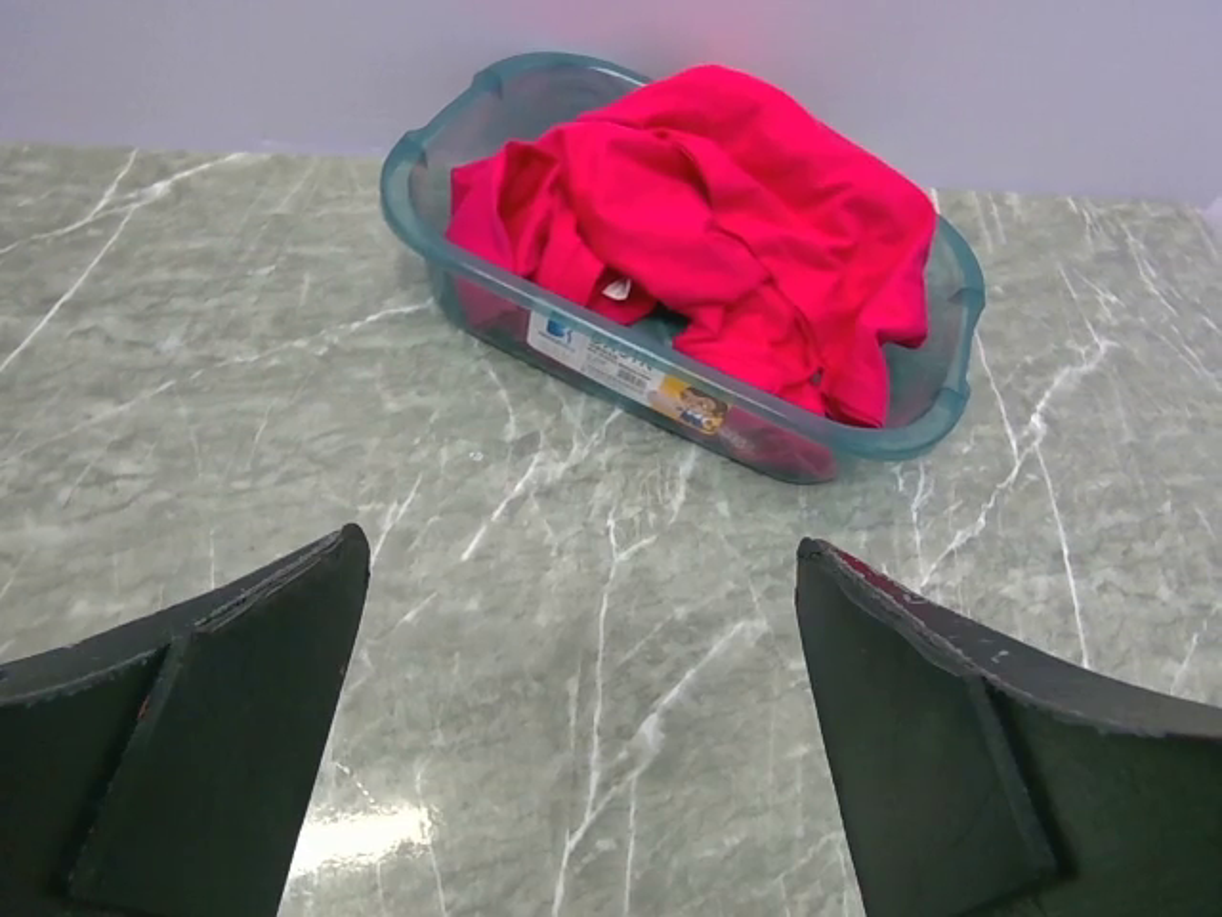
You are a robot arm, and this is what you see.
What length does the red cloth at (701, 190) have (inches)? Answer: 10.7 inches
